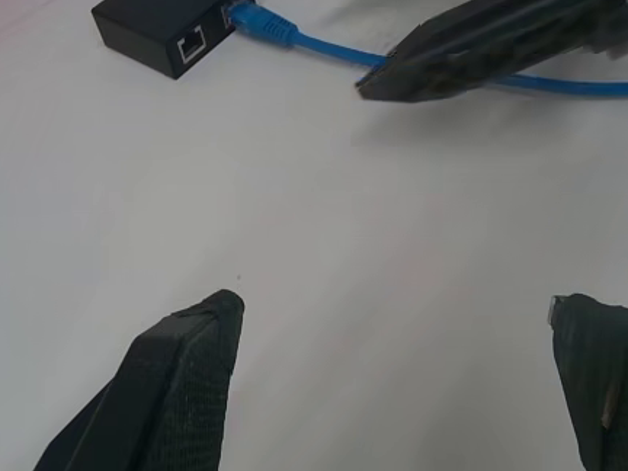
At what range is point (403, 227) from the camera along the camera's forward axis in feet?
0.636

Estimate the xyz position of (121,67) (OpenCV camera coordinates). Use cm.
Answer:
(-8.5, -7.4, 26.2)

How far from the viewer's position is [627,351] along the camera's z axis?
0.236ft

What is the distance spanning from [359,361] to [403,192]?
2.60 inches

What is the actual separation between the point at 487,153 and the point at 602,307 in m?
0.130

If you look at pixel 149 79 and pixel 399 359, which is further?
pixel 149 79

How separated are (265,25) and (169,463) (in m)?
0.218

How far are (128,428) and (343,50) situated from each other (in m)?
0.205

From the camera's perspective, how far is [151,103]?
0.246m

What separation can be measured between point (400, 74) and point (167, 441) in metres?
0.142

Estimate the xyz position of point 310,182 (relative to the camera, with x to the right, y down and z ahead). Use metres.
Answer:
(-0.001, -0.019, 0.211)

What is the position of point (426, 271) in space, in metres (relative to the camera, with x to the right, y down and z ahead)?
(0.036, 0.011, 0.182)

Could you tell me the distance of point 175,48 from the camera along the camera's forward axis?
0.244 meters

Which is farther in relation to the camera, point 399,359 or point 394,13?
point 394,13

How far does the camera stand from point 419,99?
0.621 ft

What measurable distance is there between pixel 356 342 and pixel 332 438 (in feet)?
0.103

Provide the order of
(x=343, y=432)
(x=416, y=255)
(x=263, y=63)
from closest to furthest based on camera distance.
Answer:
(x=343, y=432) → (x=416, y=255) → (x=263, y=63)

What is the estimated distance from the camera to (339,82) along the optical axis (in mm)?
240

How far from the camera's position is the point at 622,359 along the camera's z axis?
7.3cm

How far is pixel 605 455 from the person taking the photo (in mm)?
77

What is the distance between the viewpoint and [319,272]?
18.8cm

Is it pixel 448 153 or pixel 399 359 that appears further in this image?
pixel 448 153

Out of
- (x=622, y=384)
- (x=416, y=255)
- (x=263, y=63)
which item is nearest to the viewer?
(x=622, y=384)
